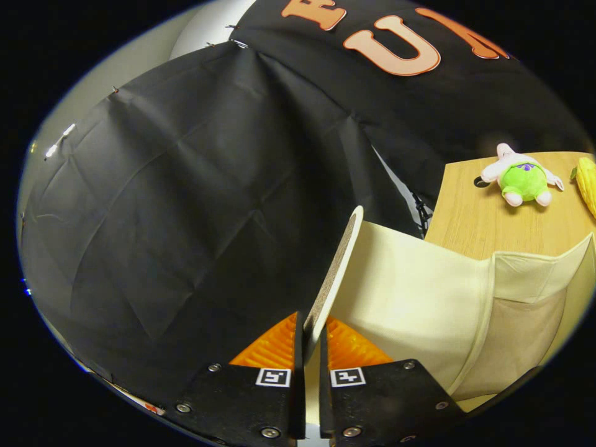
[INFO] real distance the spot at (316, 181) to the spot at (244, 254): 39.5 cm
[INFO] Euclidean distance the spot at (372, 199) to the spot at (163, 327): 101.3 cm
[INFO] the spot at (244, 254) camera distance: 63.5 cm
